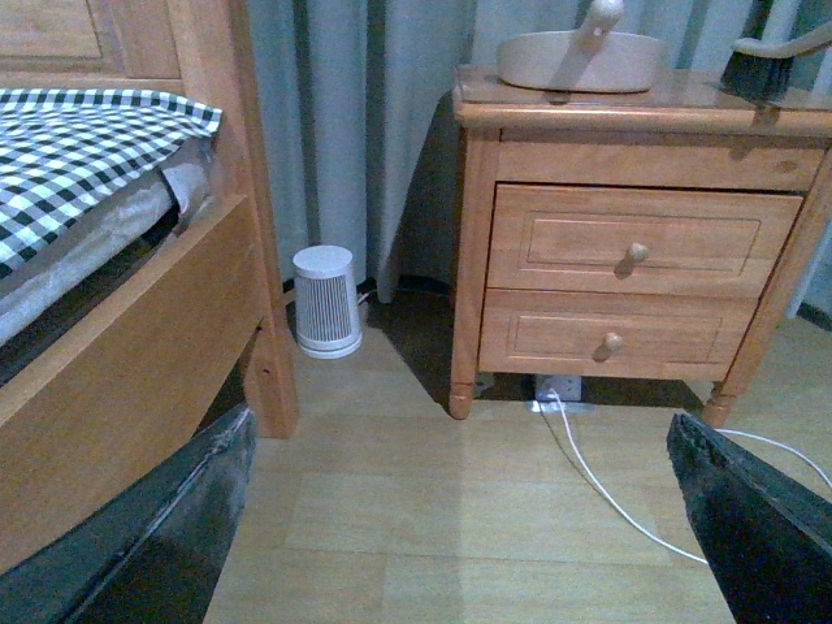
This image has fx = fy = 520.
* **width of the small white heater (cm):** 12.4
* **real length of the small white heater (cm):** 22.6
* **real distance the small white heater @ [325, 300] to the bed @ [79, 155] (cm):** 60.6
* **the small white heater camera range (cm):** 97.6
